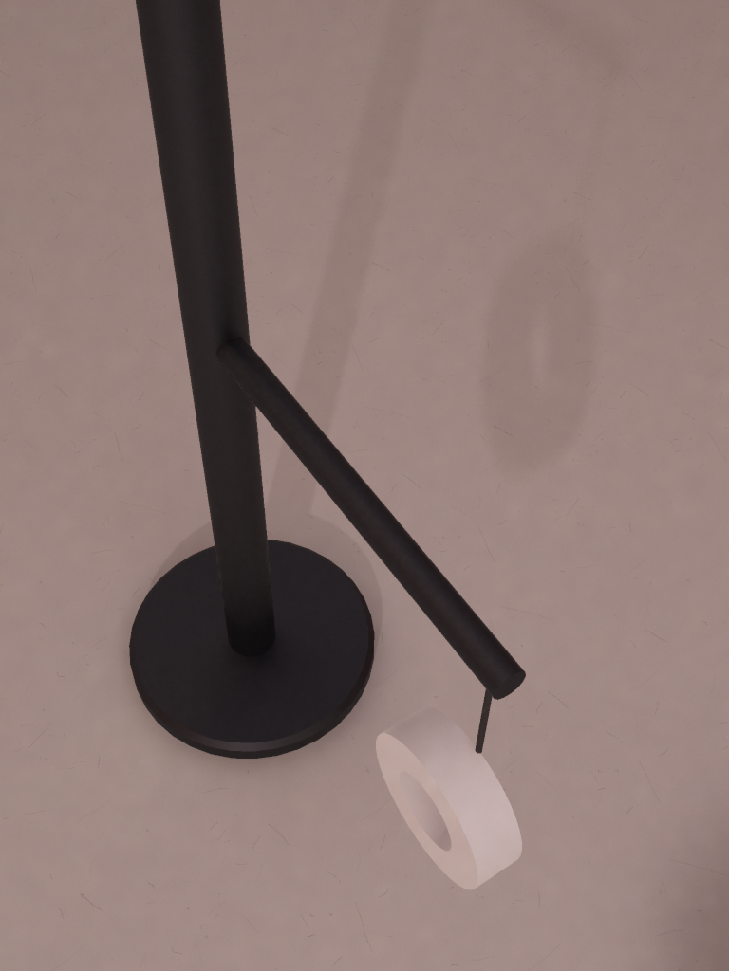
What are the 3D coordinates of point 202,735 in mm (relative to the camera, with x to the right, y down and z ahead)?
(-78, 120, 624)

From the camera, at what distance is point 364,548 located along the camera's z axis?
2.321ft

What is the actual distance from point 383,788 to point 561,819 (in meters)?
0.086

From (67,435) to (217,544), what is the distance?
21.2cm

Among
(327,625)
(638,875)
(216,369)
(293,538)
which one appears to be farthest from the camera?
(293,538)

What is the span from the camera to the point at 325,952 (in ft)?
1.889

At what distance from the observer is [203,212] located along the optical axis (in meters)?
0.420

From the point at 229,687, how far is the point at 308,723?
4.4 cm

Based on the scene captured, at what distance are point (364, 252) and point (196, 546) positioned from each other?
252 millimetres

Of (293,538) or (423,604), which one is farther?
(293,538)

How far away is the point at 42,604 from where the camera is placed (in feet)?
2.243

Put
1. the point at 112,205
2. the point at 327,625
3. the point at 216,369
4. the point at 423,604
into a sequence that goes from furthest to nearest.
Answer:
the point at 112,205, the point at 327,625, the point at 216,369, the point at 423,604

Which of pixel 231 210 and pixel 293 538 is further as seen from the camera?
pixel 293 538

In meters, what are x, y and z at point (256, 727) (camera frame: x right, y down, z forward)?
(-0.052, 0.117, 0.626)

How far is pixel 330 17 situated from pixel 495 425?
0.426m

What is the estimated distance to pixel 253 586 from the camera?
1.969 ft

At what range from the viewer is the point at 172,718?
0.629m

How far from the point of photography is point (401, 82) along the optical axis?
96.1cm

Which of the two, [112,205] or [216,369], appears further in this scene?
[112,205]

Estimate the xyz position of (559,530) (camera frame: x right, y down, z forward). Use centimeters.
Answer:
(10.8, 2.5, 71.6)

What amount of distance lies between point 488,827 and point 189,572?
287 millimetres

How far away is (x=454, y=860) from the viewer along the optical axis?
457 mm

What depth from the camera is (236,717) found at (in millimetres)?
630
